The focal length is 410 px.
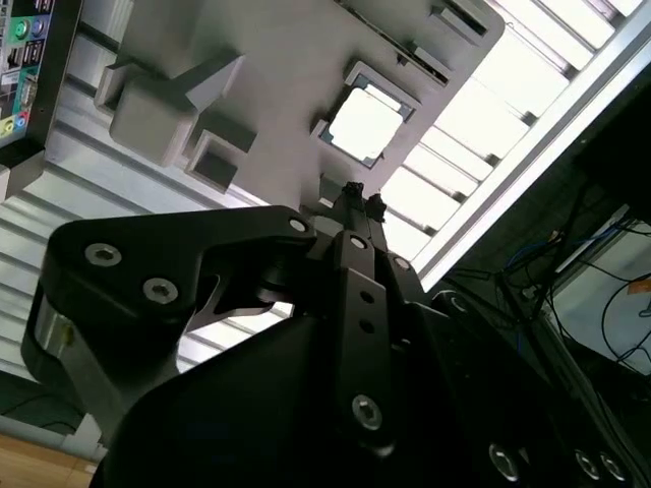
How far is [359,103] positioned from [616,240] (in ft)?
4.008

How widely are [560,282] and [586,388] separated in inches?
13.24

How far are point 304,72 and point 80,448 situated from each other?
3.058ft

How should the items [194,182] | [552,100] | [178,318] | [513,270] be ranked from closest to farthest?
[178,318] < [552,100] < [194,182] < [513,270]

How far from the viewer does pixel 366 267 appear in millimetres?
112

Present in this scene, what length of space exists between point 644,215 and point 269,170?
991 mm

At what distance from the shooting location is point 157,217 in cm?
9.1

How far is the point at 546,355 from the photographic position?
1061 millimetres

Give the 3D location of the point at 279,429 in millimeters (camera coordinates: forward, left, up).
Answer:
(62, 7, -29)

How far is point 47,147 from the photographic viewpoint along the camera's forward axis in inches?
12.79

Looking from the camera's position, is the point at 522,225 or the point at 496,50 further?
the point at 522,225

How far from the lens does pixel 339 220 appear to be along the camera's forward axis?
0.149m

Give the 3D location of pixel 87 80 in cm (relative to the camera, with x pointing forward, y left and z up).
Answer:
(29.8, 17.6, 12.1)

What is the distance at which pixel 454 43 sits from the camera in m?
0.274

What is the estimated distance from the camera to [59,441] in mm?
836

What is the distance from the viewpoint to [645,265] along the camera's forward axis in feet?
3.989

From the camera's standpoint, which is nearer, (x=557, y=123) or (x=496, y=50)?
(x=496, y=50)

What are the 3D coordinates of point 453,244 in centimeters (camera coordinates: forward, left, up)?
(37.0, -11.9, -0.2)

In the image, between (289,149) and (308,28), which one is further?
(289,149)

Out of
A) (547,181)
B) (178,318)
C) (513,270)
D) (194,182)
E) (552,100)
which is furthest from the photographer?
(513,270)

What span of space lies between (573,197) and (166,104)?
1376 millimetres

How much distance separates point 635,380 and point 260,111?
6.286 ft

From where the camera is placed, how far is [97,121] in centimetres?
31.5
